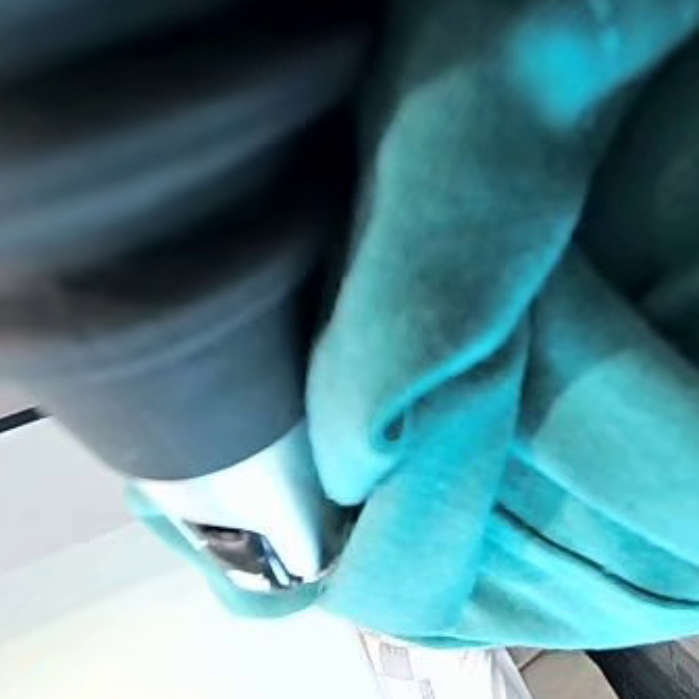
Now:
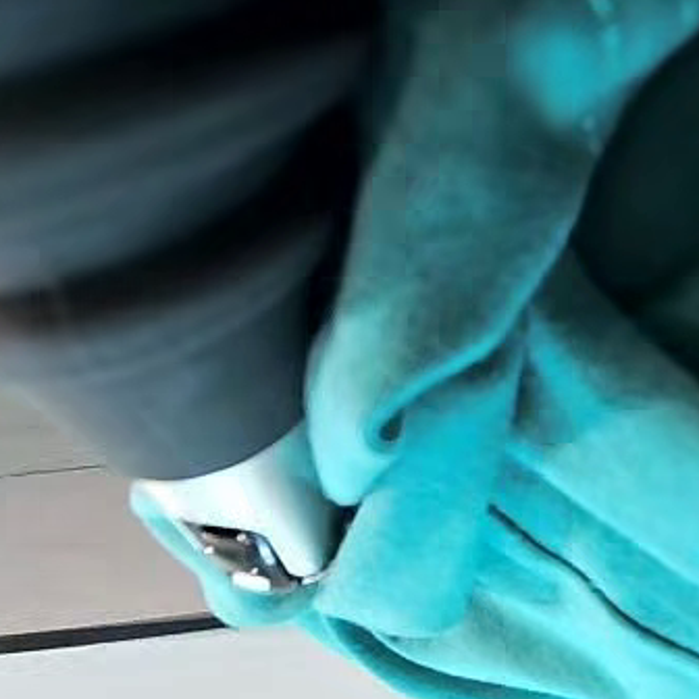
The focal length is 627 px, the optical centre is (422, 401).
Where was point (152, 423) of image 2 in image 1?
on the gripper
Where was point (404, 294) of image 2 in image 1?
moved
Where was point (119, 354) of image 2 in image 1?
on the gripper
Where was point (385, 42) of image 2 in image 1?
on the gripper
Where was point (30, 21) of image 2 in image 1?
on the gripper
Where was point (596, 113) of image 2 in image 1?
on the gripper
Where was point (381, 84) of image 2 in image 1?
on the gripper
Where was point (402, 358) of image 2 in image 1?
moved
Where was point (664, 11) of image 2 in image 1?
on the gripper
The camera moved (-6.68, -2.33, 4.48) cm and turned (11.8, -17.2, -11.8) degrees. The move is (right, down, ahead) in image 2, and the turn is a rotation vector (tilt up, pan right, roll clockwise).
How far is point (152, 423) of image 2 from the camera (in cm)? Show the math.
Same point in image 1: it moves with the camera, so can't triangulate
Estimated depth ~ 8.0 cm
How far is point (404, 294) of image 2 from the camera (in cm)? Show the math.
Same point in image 1: it moved, so can't triangulate
Estimated depth ~ 7.2 cm
